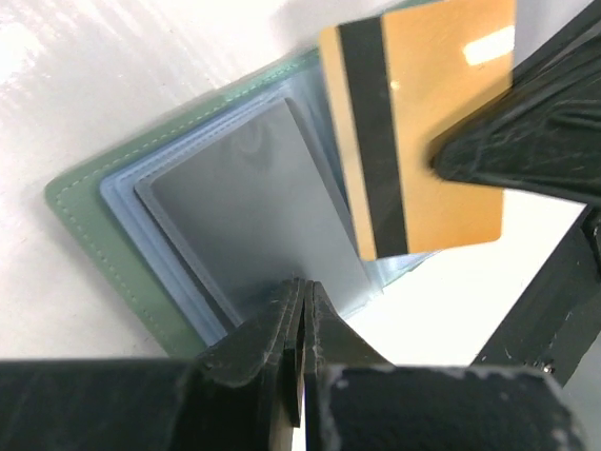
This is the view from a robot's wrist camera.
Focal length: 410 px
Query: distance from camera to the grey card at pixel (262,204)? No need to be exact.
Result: 14 centimetres.
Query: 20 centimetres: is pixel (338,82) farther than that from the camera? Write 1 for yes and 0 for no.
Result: 0
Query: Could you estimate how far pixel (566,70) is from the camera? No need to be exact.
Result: 11 centimetres.
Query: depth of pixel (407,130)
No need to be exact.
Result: 13 centimetres.
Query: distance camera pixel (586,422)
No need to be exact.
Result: 36 centimetres.
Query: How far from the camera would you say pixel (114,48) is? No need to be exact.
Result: 11 centimetres.
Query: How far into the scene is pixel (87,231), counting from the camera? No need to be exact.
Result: 12 centimetres.
